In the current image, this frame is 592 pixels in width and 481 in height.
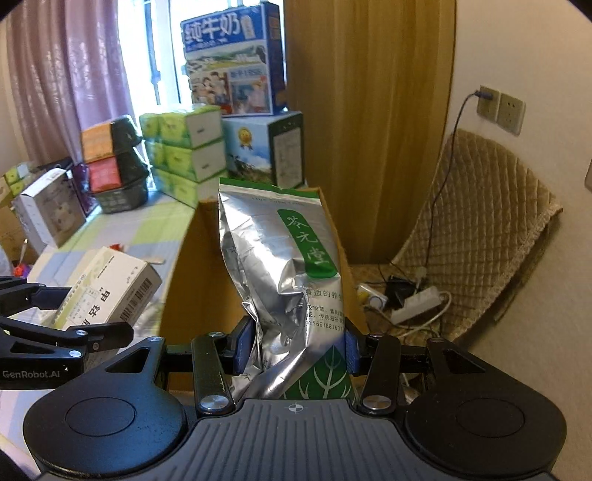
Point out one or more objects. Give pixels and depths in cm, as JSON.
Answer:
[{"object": "padded chair", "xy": [481, 229], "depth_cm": 56.4}, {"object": "silver foil tea bag", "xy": [281, 266], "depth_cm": 12.5}, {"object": "cardboard box", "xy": [178, 281], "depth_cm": 33.2}, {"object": "medicine box", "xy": [111, 292], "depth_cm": 17.1}]

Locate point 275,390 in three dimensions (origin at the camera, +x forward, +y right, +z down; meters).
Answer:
(0.102, -0.008, 0.054)

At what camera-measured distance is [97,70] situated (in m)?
1.009

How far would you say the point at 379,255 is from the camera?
1.061 metres

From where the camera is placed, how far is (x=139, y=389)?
0.056 meters

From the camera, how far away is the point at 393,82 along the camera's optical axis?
63.3 cm

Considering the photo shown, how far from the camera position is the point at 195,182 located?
0.592 m

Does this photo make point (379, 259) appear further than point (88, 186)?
Yes

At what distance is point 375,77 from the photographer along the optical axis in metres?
0.621

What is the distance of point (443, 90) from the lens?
0.644m

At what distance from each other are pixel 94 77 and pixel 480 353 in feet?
7.198

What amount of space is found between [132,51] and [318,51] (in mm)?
1288

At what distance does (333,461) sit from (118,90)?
177.1 cm

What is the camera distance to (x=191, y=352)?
8.6cm

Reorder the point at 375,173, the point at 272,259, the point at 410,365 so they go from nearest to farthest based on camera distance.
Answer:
the point at 410,365 < the point at 272,259 < the point at 375,173

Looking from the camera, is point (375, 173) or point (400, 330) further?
point (375, 173)

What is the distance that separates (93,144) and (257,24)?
19.72 inches

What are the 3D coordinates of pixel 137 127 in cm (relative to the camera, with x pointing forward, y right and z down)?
(62.4, -43.7, -35.8)
